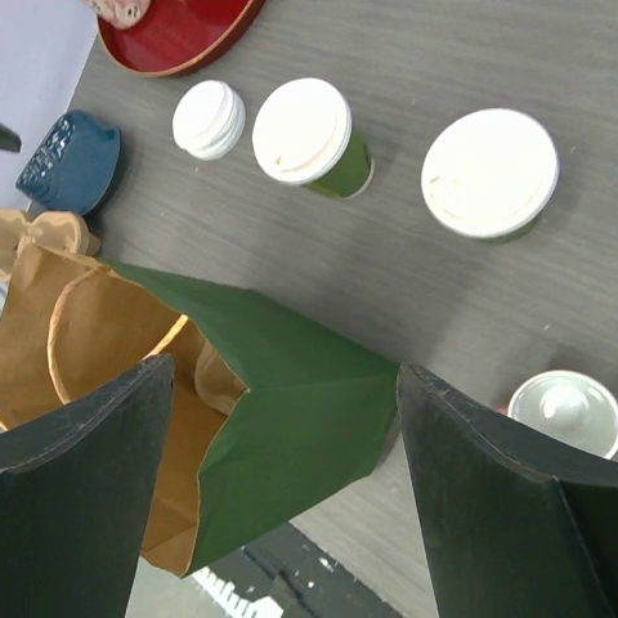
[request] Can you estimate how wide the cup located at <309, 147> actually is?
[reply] 8.7 cm
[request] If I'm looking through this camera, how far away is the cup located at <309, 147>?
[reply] 41.5 cm
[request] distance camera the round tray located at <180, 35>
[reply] 65.6 cm
